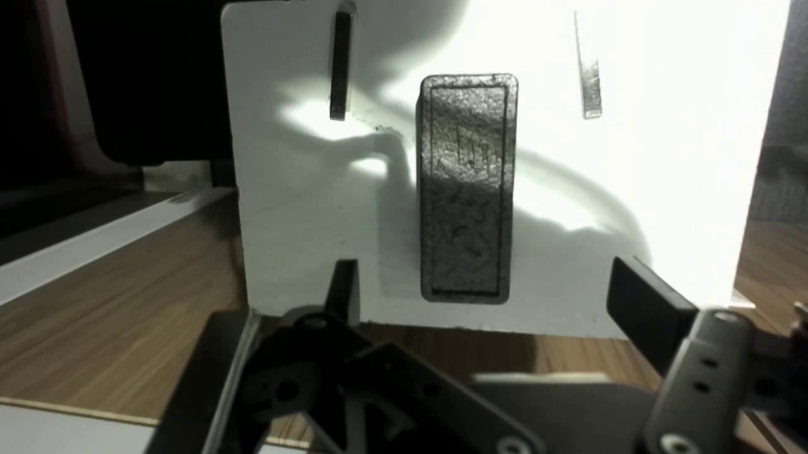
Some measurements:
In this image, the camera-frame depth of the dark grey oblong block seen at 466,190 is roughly 10.4 in.
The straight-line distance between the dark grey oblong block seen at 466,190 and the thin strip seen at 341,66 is 4.2 in.
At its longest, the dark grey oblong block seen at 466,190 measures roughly 5.2 in.
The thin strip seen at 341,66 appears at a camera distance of 11.0 in.
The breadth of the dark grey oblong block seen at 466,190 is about 2.1 in.
